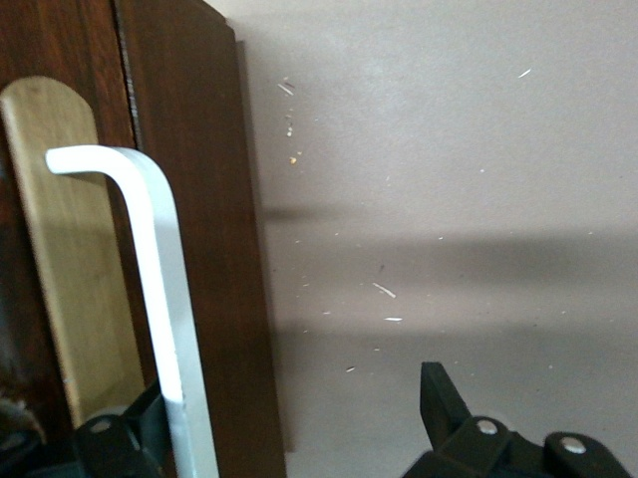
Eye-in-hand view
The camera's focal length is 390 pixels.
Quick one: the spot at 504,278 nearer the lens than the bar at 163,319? no
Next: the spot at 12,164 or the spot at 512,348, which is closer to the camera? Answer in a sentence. Comparing how far the spot at 12,164 and the spot at 512,348 are from the camera, the nearer is the spot at 12,164.
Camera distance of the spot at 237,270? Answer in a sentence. From the lens, the spot at 237,270 is about 0.228 metres away.
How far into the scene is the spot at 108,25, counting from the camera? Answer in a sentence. From the lens, the spot at 108,25 is about 0.137 metres away.
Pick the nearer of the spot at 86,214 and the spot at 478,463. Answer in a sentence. From the camera's viewpoint, the closer of the spot at 86,214 and the spot at 478,463 is the spot at 478,463.
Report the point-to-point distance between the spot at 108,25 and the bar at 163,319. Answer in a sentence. The straight-line distance between the spot at 108,25 and the bar at 163,319 is 0.107 metres.
